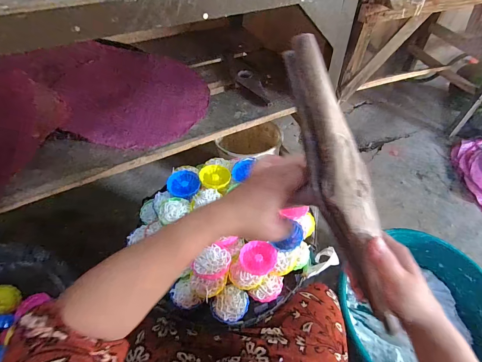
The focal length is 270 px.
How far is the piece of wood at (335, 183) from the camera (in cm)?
28.2
